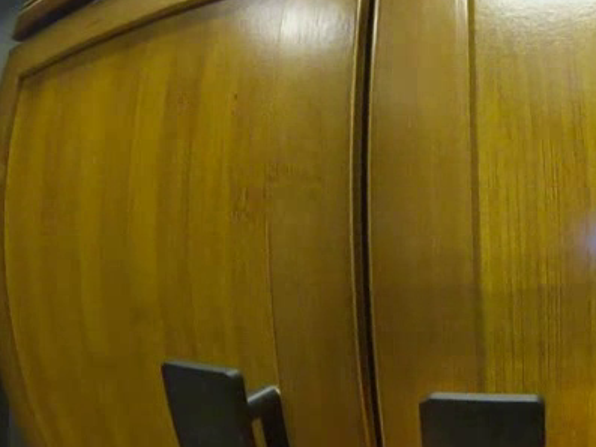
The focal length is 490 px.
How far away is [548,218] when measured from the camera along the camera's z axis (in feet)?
0.409

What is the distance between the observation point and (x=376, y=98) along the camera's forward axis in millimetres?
154

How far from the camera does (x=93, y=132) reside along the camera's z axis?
22.9 cm

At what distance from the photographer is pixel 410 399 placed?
5.78 inches

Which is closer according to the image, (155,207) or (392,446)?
(392,446)

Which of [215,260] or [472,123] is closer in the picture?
[472,123]

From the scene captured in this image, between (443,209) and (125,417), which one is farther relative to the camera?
(125,417)

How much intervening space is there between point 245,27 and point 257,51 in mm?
16

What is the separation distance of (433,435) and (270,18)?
0.174 m

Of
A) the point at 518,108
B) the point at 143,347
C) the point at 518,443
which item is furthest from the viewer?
the point at 143,347

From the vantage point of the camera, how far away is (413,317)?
0.146 m

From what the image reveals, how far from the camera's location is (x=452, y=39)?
0.460ft

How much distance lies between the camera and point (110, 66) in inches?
8.94

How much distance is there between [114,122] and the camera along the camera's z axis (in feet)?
0.726

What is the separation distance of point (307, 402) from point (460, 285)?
76 millimetres

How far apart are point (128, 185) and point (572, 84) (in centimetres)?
18.7

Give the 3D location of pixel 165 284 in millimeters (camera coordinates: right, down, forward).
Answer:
(-59, 28, 202)

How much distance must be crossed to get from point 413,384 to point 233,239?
0.089 metres

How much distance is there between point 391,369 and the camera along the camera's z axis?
0.493 feet

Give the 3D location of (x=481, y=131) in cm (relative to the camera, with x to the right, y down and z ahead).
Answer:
(5.4, -3.2, 13.6)

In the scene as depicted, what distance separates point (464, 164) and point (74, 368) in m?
0.238

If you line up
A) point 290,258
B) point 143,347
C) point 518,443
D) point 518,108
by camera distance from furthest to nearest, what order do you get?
point 143,347 > point 290,258 > point 518,108 > point 518,443

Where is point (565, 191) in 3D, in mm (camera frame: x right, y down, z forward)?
(76, -11, 122)
